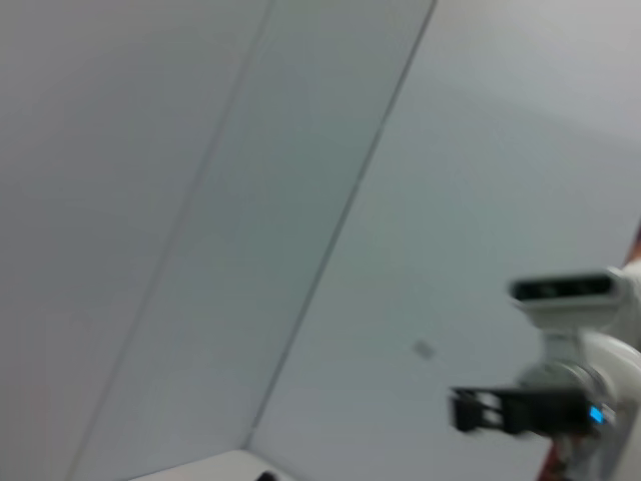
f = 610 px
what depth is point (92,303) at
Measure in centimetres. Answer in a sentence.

Its depth is about 54.7 cm.

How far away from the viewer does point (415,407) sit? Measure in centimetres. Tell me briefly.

Depth: 88.9 cm.

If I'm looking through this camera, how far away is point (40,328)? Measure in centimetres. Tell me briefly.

50.3 cm.

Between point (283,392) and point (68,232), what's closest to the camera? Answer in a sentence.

That's point (68,232).

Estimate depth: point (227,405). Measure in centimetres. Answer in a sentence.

The depth is 85.9 cm.

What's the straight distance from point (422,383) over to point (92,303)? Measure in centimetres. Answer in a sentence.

It's about 51.6 cm.

